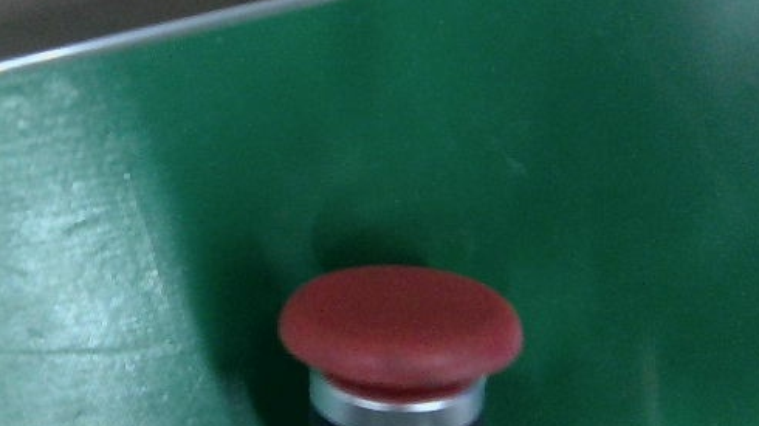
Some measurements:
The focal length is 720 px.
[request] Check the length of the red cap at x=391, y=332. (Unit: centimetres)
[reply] 4.0 centimetres
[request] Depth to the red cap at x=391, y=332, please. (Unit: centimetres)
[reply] 11.5 centimetres
